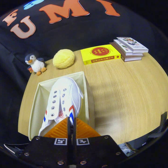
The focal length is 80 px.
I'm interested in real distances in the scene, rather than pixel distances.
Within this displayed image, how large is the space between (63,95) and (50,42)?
770 millimetres

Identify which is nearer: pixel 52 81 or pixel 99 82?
pixel 52 81

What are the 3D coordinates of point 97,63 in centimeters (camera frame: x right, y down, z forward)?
(9.5, -16.0, 49.4)

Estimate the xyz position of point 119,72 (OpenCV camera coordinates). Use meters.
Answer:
(0.210, -0.079, 0.410)

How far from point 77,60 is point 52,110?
0.504 metres

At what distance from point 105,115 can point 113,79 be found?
0.703ft

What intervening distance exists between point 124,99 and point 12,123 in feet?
3.860

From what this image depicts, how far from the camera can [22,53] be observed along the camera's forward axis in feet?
2.188

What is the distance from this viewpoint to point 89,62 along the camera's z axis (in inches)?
19.46

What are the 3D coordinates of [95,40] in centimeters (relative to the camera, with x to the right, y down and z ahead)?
(13.5, -49.9, 64.6)

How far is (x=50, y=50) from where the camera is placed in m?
0.718

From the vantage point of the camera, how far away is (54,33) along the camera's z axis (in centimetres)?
55.5

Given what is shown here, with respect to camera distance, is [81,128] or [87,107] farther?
[87,107]

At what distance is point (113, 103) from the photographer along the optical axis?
317 millimetres

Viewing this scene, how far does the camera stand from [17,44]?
52.7cm

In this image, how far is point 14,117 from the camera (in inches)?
23.09

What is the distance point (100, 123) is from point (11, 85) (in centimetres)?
115.6

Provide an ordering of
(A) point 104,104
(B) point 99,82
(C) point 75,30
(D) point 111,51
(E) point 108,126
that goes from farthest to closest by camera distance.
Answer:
1. (C) point 75,30
2. (D) point 111,51
3. (B) point 99,82
4. (A) point 104,104
5. (E) point 108,126

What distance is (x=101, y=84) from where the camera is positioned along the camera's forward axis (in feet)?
1.283

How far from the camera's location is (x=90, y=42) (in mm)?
672

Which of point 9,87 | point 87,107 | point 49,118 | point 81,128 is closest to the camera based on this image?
point 81,128

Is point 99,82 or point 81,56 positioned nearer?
point 99,82

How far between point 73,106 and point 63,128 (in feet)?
0.182
